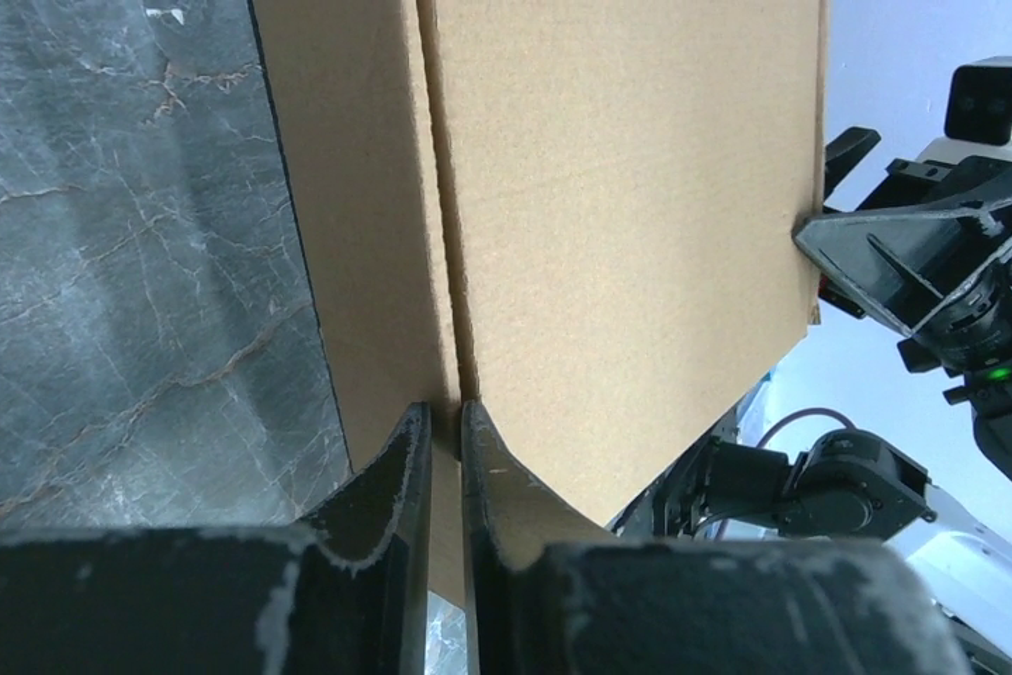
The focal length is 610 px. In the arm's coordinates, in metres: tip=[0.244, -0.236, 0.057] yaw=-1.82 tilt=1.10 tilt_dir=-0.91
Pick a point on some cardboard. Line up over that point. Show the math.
Cardboard: at (553, 153)
Where the gripper would land: (358, 398)
Gap right in the image ≈ 0.025 m
Gap up in the image ≈ 0.064 m
Image right, in the arm's axes = (cos(yaw), sin(yaw)) = (cos(-1.82), sin(-1.82)) = (-0.247, -0.969)
Image up, in the arm's axes = (-sin(yaw), cos(yaw)) = (0.969, -0.247)
Move = gap right × image right + gap up × image up = 0.025 × (-0.247, -0.969) + 0.064 × (0.969, -0.247) = (0.056, -0.040) m
Target = tip + move = (0.244, -0.236) + (0.056, -0.040) = (0.300, -0.276) m
Distance to move = √(0.056² + (-0.040)²) = 0.069 m
Lined up before moving (within 0.02 m)? 0.069 ≥ 0.02, so no
